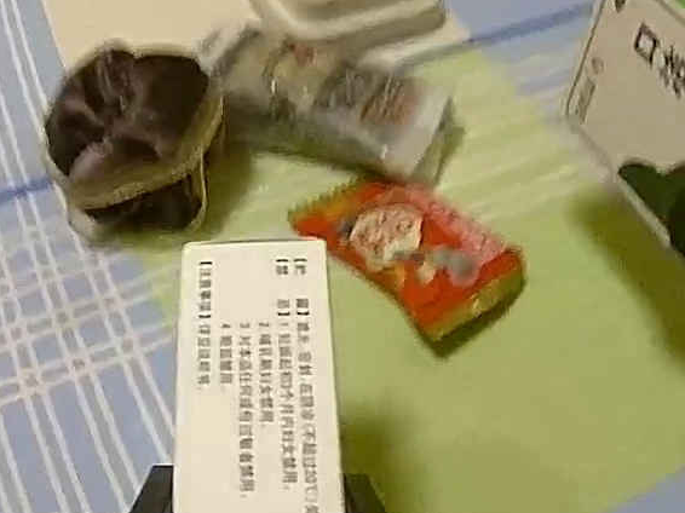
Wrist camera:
Which image direction, right or left, takes a centred tool toward the dark velvety scrunchie?
Options: left | right
left
A caption banner slides in from one edge of the photo. From which edge, bottom or top, must it come to cover the dark velvety scrunchie before the red foil snack packet at 429,259?
Options: bottom | top
top
If the crinkled silver packet at 350,102 and the dark velvety scrunchie are sorted by x with reverse=True, which ends up last, the crinkled silver packet at 350,102 or the dark velvety scrunchie?
Options: the dark velvety scrunchie | the crinkled silver packet
the dark velvety scrunchie
